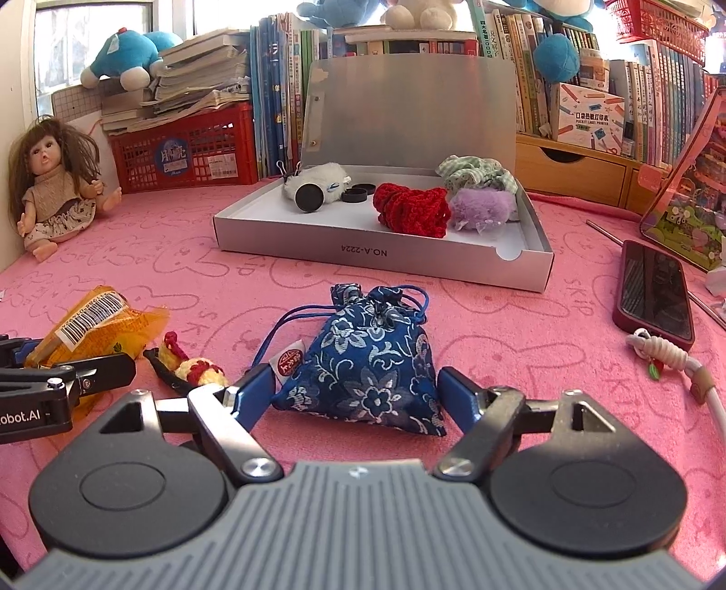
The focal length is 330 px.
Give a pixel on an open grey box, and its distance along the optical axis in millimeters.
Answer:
(381, 254), 264 millimeters

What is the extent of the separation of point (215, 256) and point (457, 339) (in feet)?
0.77

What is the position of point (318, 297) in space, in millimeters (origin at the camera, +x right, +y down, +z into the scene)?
(-29, 6, 243)

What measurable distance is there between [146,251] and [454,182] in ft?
1.19

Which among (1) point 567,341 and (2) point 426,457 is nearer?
(2) point 426,457

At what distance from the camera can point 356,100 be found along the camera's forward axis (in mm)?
459

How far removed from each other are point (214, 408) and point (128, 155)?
755 mm

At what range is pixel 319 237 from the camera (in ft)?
0.90

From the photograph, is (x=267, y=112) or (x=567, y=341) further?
(x=267, y=112)

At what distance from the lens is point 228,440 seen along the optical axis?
2.55 inches

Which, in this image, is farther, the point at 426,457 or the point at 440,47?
the point at 440,47

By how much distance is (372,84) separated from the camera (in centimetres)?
44.6

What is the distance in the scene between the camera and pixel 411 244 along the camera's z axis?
251 mm

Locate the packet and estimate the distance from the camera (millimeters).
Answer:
[95, 325], 148 millimeters

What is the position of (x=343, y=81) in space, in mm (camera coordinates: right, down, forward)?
(-25, -320, 455)

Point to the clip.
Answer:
(191,366)

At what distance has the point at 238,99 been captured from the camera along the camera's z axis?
45.0 centimetres

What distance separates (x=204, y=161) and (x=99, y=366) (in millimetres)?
519

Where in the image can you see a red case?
(654, 291)

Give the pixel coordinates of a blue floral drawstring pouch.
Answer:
(368, 363)

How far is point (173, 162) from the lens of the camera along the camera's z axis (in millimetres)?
562

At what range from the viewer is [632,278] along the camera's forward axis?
229 millimetres
